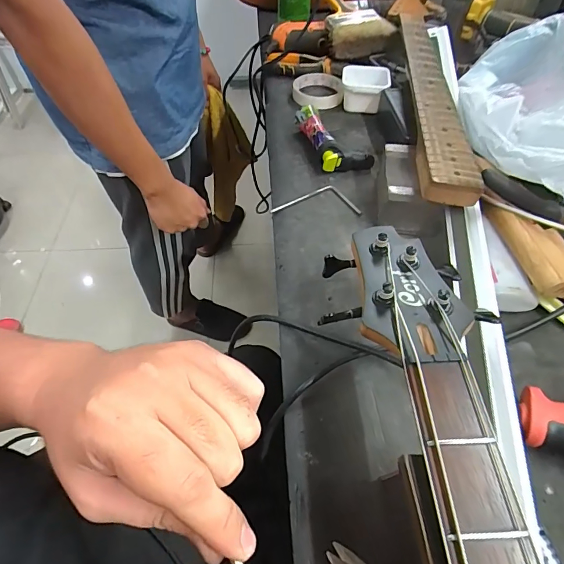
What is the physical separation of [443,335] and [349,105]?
47.0cm

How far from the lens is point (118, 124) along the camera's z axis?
0.504 m

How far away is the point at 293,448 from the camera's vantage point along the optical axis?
330 millimetres

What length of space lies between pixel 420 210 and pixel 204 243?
1046 millimetres

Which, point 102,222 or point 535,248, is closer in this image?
point 535,248

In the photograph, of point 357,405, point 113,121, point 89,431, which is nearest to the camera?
point 89,431

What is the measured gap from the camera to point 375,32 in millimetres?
684

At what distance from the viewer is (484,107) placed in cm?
45.8

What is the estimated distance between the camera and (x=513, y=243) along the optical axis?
40.9 cm

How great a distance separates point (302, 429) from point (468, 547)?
0.518ft

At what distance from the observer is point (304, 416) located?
1.130 ft

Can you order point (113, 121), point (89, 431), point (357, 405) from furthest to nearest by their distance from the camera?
point (113, 121) > point (357, 405) > point (89, 431)

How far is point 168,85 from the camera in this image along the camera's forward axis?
0.587 metres

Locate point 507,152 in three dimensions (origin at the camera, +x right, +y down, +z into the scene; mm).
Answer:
(234, -134, 412)

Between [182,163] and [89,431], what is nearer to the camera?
[89,431]

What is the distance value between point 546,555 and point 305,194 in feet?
1.360

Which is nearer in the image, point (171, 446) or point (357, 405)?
point (171, 446)

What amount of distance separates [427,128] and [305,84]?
12.18 inches

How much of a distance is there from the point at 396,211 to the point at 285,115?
277 millimetres

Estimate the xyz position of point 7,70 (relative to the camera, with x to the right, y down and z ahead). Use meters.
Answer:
(-1.335, -1.029, 1.929)

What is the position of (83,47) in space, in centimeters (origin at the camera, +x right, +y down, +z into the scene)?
(-21.7, -25.6, 43.4)

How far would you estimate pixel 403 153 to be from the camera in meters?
0.480

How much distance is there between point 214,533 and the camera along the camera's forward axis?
169mm
